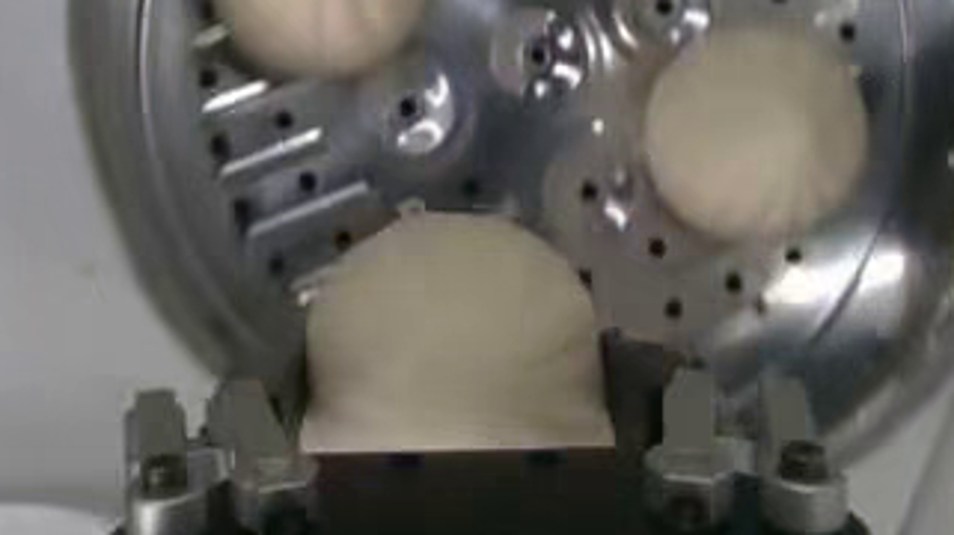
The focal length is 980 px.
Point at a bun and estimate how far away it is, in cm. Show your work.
Position in the image: (450, 334)
Edges: (308, 334), (596, 328)
Size in the image = √((596 - 308)² + (334 - 328)²) = 288 px
True size ≈ 6.9 cm
Distance = focal length · true size / size in the image = 980 · 6.9 / 288 = 23.5 cm
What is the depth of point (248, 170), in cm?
34.3
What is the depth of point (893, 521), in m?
0.51
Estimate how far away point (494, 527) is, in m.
0.15
